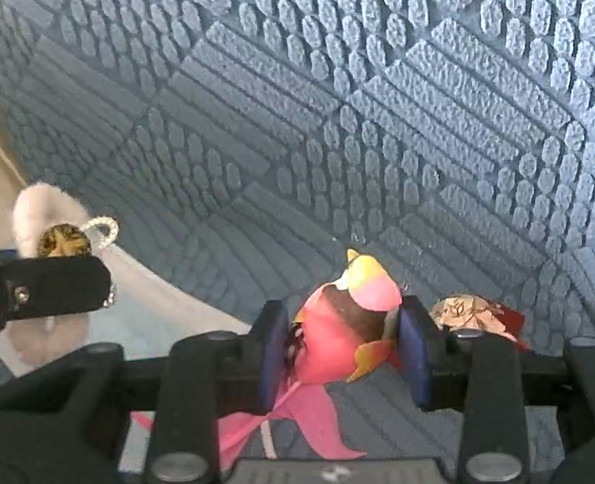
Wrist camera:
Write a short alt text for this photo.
Robot gripper holding a pink and yellow object

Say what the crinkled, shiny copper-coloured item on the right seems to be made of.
It seems to be made of crumpled metallic foil.

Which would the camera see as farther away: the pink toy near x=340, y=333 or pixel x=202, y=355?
pink toy near x=340, y=333

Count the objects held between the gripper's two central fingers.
There is one object held between them.

